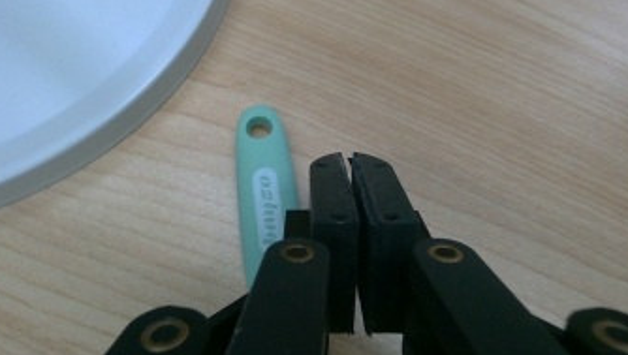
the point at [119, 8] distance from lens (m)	0.132
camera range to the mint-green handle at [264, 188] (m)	0.117
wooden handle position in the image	Not in frame
